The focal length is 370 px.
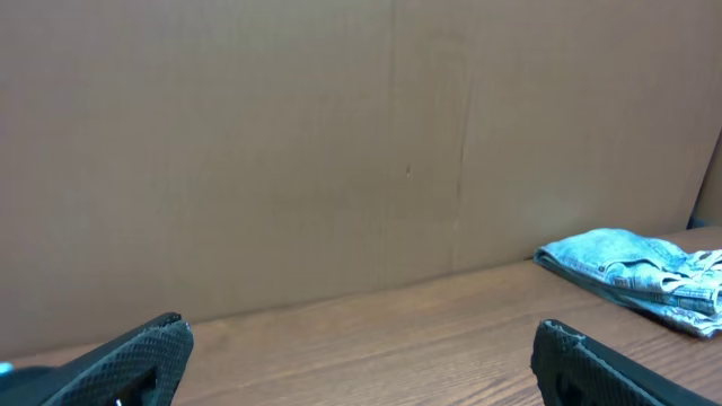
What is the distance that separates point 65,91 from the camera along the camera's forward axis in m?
0.426

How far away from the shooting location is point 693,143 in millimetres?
792

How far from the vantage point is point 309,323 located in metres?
0.582

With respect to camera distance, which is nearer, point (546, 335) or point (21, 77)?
point (546, 335)

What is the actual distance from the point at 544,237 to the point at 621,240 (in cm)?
13.3

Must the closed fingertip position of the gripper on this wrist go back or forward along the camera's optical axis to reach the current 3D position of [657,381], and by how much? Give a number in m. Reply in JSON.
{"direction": "back", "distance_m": 0.033}

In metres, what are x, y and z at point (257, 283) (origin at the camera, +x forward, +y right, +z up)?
(0.594, -0.169, -0.129)

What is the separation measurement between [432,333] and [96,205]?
0.501 meters

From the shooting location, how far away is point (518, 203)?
69.4cm

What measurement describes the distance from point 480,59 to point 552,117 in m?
0.192

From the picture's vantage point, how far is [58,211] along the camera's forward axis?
476 millimetres

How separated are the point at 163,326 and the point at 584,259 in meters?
0.708

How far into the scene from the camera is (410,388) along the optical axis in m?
0.443

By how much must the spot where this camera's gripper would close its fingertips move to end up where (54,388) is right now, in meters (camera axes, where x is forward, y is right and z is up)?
(-0.038, -0.048, 0.005)

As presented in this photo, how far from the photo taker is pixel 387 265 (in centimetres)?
65.1

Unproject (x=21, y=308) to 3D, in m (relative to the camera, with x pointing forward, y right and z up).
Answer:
(0.509, -0.477, -0.146)

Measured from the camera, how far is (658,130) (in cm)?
74.2

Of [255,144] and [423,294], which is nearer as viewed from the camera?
[255,144]

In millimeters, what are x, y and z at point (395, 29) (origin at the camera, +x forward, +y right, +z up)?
(503, 46, 240)

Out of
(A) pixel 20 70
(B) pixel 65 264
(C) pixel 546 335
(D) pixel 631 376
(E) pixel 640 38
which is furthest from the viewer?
(E) pixel 640 38

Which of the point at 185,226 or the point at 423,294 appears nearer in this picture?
the point at 185,226

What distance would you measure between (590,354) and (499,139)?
602 millimetres

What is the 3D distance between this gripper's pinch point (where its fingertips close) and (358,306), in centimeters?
54.4

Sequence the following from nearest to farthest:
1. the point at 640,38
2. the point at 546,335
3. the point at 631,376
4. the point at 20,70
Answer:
1. the point at 631,376
2. the point at 546,335
3. the point at 20,70
4. the point at 640,38

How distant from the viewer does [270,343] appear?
53.8 centimetres

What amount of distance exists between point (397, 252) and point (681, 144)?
676 mm

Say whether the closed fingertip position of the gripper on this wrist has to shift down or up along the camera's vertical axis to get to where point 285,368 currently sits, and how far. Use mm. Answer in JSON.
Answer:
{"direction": "down", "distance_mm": 185}
